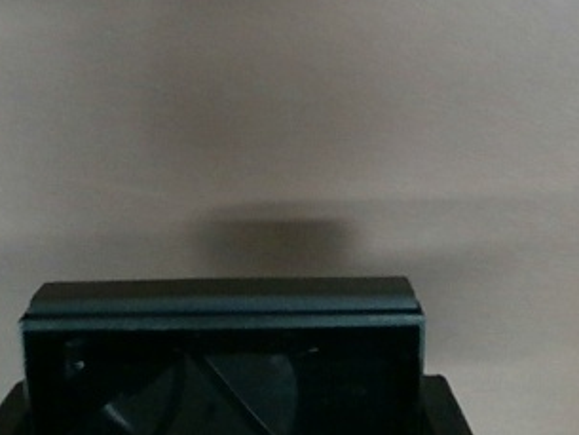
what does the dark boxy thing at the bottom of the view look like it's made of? probably black plastic
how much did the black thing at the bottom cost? can't tell from the photo
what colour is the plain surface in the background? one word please grey
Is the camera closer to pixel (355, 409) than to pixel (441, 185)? Yes
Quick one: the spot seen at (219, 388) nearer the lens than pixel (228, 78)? Yes
